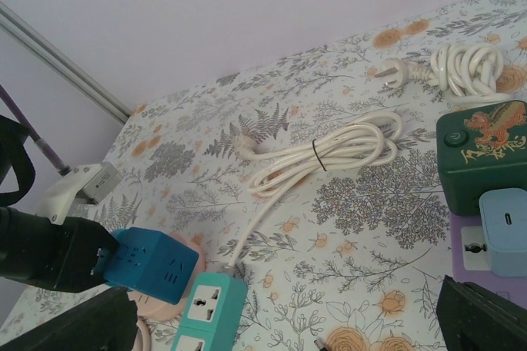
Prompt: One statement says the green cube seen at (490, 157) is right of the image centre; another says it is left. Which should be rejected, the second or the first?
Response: The second

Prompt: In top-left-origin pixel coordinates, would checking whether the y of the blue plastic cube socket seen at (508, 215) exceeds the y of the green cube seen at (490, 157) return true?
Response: Yes

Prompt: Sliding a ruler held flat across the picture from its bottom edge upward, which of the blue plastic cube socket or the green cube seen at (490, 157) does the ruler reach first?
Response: The blue plastic cube socket

